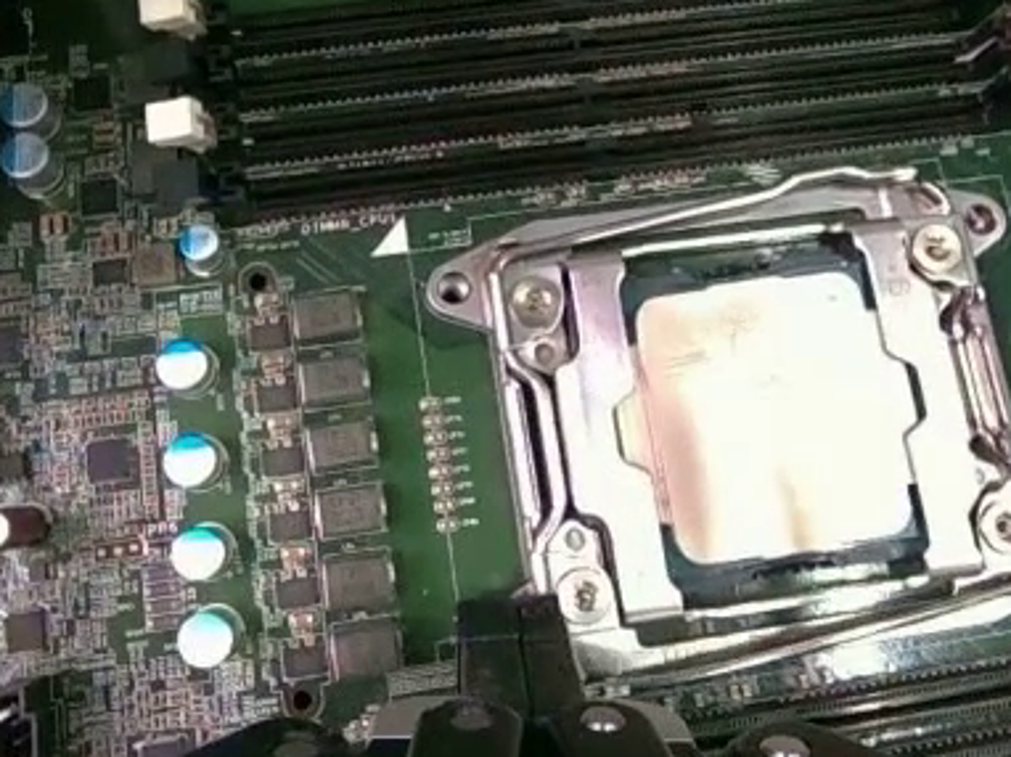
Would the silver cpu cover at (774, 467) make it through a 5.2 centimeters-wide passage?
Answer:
no
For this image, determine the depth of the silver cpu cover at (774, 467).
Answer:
approximately 16.4 centimeters
